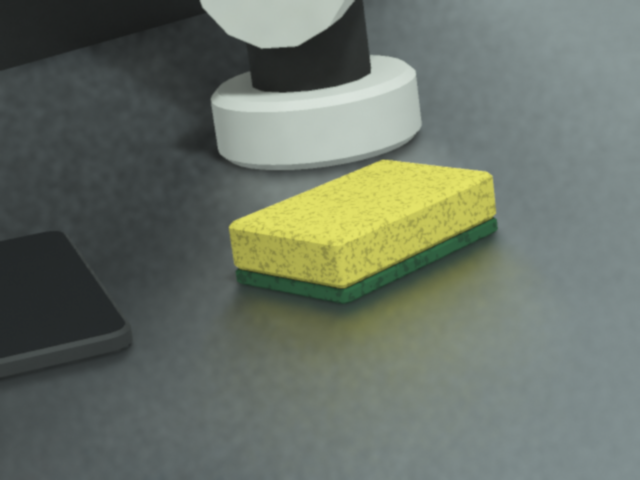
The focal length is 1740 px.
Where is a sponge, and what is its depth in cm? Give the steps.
Position in the image: (363, 230)
Edges: (241, 282), (492, 179)
Size in the image = sqrt((492 - 241)^2 + (282 - 179)^2) = 271 px
Real size: about 11.3 cm
Depth = focal length * real size / size in the image = 1740 * 11.3 / 271 = 72.6 cm
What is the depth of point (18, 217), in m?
0.847
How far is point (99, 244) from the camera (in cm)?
78.5
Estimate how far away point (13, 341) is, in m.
0.650
